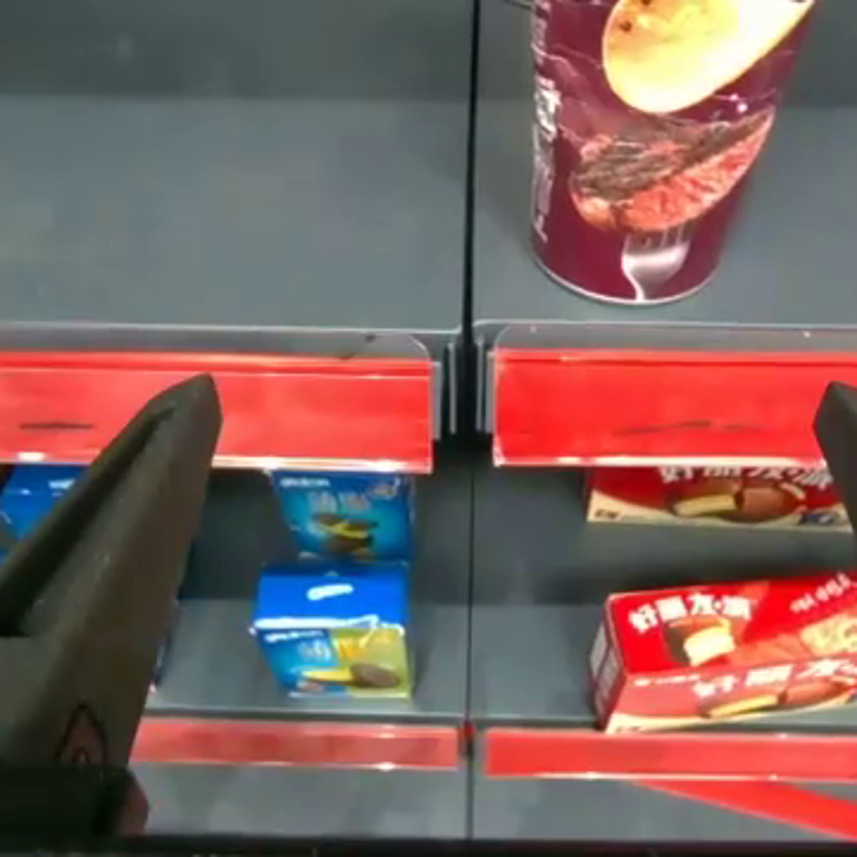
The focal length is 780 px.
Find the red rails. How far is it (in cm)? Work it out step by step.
Location: (258, 408)
Edge pixels: (71, 460), (74, 352)
Size in the image = sqrt((74 - 71)**2 + (460 - 352)**2) = 108 px
True size ~ 3.6 cm
Depth = focal length * true size / size in the image = 780 * 3.6 / 108 = 26.0 cm
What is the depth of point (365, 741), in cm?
50.7
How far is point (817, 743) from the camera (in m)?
0.507
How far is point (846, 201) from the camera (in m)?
0.272
